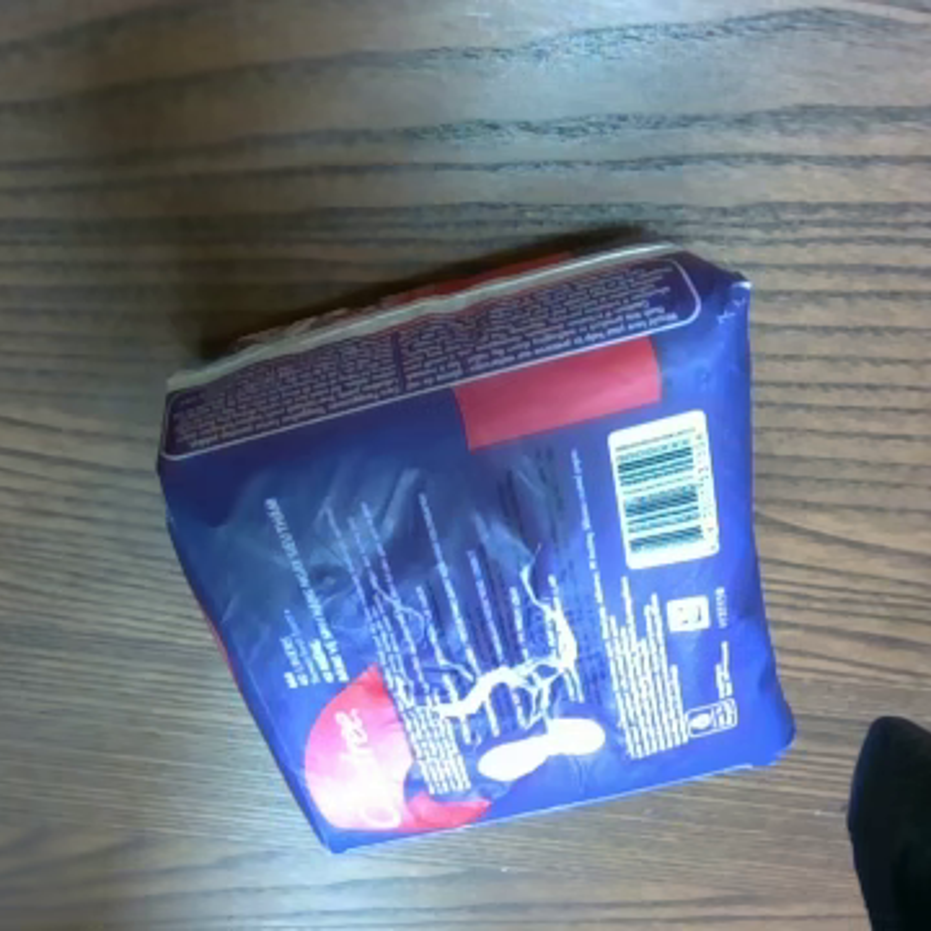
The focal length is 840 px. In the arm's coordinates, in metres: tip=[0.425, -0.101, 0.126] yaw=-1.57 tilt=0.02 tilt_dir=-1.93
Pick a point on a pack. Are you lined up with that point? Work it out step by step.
Pack: pixel (453, 461)
Going straight down, the gripper lands at: (383, 471)
Error right in the image ≈ 0.013 m
Error up in the image ≈ 0.003 m
Image right, in the arm's axes = (cos(yaw), sin(yaw)) = (cos(-1.57), sin(-1.57)) = (0.001, -1.000)
Image up, in the arm's axes = (-sin(yaw), cos(yaw)) = (1.000, 0.001)
Move = error right × image right + error up × image up = 0.013 × (0.001, -1.000) + 0.003 × (1.000, 0.001) = (0.003, -0.013) m
New position = tip + move = (0.425, -0.101) + (0.003, -0.013) = (0.428, -0.114) m
Length of the move = √(0.003² + (-0.013)²) = 0.013 m
Lined up (within 0.02 m)? 0.013 < 0.02, so yes
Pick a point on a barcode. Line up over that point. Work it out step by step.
Barcode: pixel (660, 451)
Going straight down, the gripper lands at: (383, 471)
Error right in the image ≈ 0.052 m
Error up in the image ≈ 0.005 m
Image right, in the arm's axes = (cos(yaw), sin(yaw)) = (cos(-1.57), sin(-1.57)) = (0.001, -1.000)
Image up, in the arm's axes = (-sin(yaw), cos(yaw)) = (1.000, 0.001)
Move = error right × image right + error up × image up = 0.052 × (0.001, -1.000) + 0.005 × (1.000, 0.001) = (0.005, -0.052) m
New position = tip + move = (0.425, -0.101) + (0.005, -0.052) = (0.430, -0.153) m
Length of the move = √(0.005² + (-0.052)²) = 0.052 m
Lined up before moving (within 0.02 m)? 0.052 ≥ 0.02, so no
